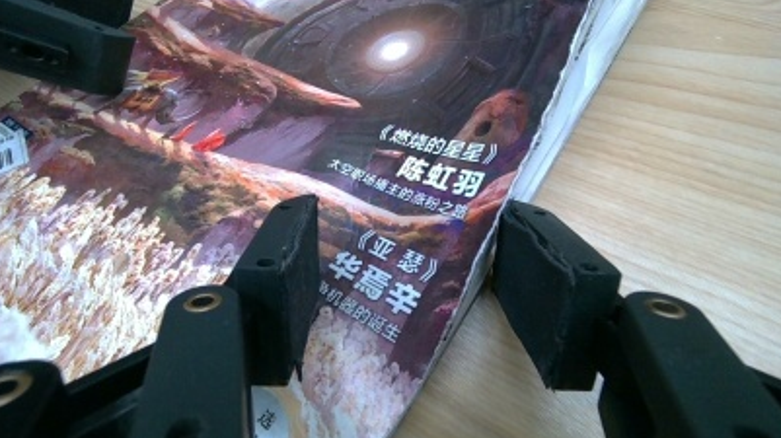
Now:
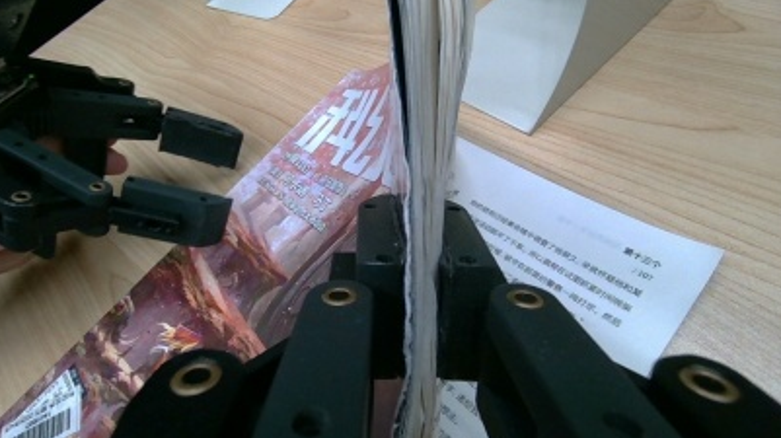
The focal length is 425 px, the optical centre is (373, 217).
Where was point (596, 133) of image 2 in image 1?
out of view
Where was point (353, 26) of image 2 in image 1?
out of view
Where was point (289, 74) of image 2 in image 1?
out of view
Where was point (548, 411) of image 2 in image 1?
on the gripper
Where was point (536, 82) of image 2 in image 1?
out of view
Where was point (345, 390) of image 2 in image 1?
on the gripper
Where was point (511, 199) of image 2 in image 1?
out of view
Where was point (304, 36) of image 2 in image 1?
out of view
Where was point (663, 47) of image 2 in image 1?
out of view
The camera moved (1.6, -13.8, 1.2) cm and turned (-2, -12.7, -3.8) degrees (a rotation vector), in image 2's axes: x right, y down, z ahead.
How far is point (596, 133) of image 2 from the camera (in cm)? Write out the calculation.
In image 1: out of view, so can't triangulate
Depth by eye ≈ 19.0 cm
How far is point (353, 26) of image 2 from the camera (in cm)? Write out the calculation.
In image 1: out of view, so can't triangulate
Depth by eye ≈ 28.4 cm
